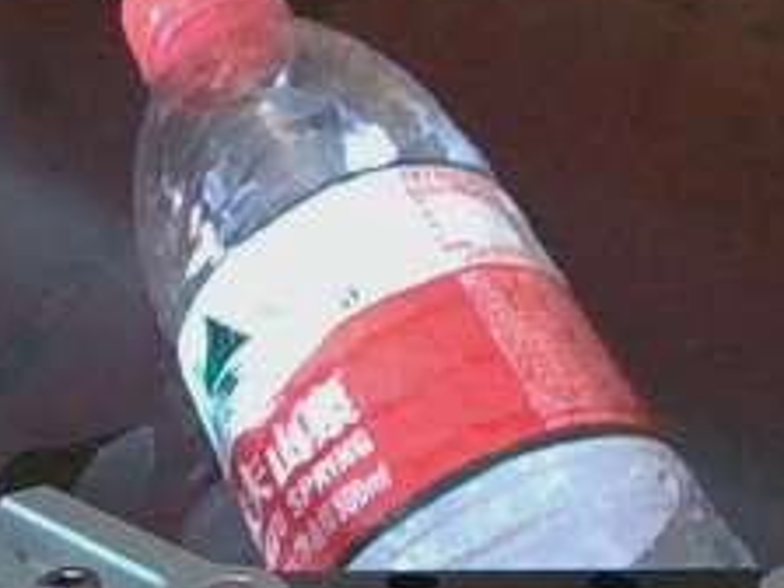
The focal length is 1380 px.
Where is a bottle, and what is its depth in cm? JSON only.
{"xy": [411, 397], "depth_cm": 19.3}
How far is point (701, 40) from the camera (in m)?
0.36
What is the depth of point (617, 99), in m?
0.34
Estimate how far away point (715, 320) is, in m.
0.29
